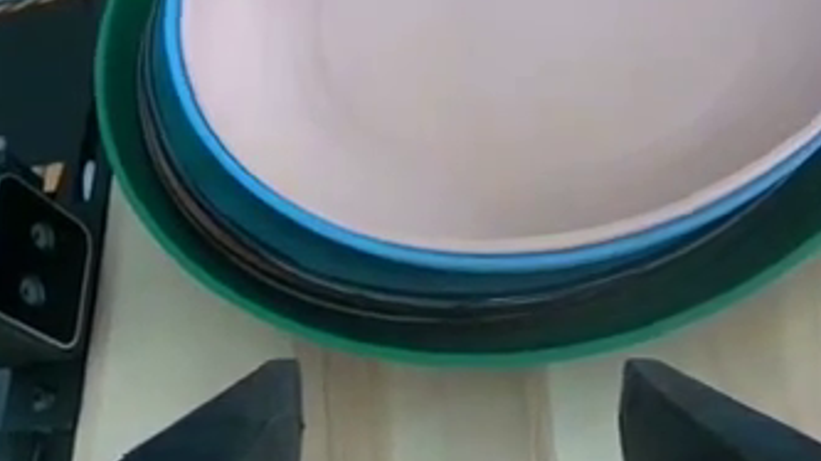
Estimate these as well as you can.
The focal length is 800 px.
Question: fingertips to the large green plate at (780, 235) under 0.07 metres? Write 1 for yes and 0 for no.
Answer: 0

